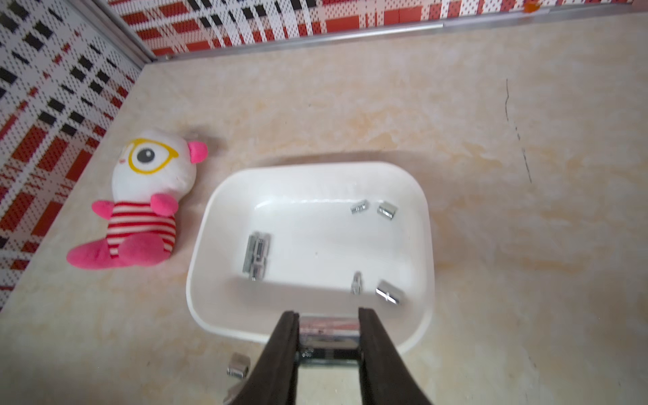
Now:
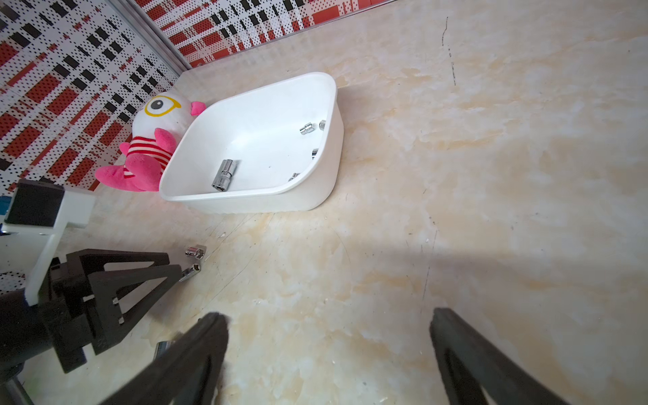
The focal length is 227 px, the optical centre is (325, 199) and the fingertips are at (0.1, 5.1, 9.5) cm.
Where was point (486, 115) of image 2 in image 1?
[572, 232]
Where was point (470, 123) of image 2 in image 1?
[555, 240]
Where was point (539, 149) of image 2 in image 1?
[634, 290]
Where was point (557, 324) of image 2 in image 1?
out of view
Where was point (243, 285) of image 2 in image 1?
out of view
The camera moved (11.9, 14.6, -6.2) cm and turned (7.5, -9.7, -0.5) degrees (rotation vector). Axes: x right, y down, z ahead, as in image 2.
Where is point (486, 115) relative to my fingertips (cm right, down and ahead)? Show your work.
Same point in image 1: (572, 232)
Lens distortion: small
Without the rotation = (572, 232) rotated by (-7.5, 9.7, 0.5) degrees = (687, 279)
Disparity in x = 687 - 486 = 201 px
Pixels from centre = 687 - 325 = 362 px
Depth = (focal length * move right - pixels from centre * move ahead) / disparity = (227 * 11.9 - 362 * (-6.2)) / 201 = (2701.3 - (-2244.4)) / 201 = 4945.7 / 201 = 24.6 cm
Right of the camera ≈ 17.4 cm
Down from the camera ≈ -8.5 cm
Offset = (right, down, depth) - fingertips = (17.4, -8.5, 24.6) - (0.1, 5.1, 9.5) = (17.3, -13.6, 15.1) cm
Between the fingers? no
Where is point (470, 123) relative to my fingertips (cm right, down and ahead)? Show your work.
Same point in image 1: (555, 240)
Lens distortion: small
Without the rotation = (555, 240) rotated by (-7.5, 9.7, 0.5) degrees = (662, 288)
Disparity in x = 662 - 470 = 192 px
Pixels from centre = 662 - 325 = 337 px
Depth = (focal length * move right - pixels from centre * move ahead) / disparity = (227 * 11.9 - 337 * (-6.2)) / 192 = (2701.3 - (-2089.4)) / 192 = 4790.7 / 192 = 25.0 cm
Right of the camera ≈ 15.9 cm
Down from the camera ≈ -7.7 cm
Offset = (right, down, depth) - fingertips = (15.9, -7.7, 25.0) - (0.1, 5.1, 9.5) = (15.8, -12.8, 15.5) cm
Between the fingers? no
